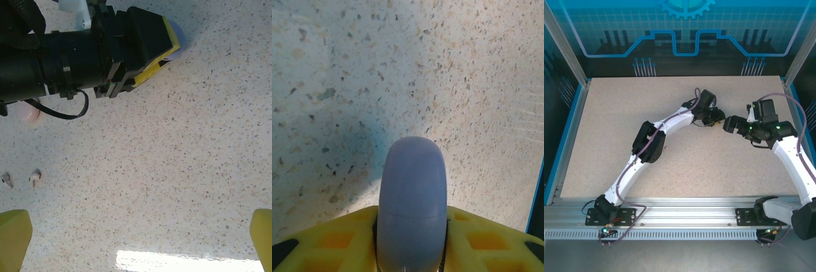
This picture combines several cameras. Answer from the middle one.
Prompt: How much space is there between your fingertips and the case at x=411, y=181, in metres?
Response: roughly 0.033 metres

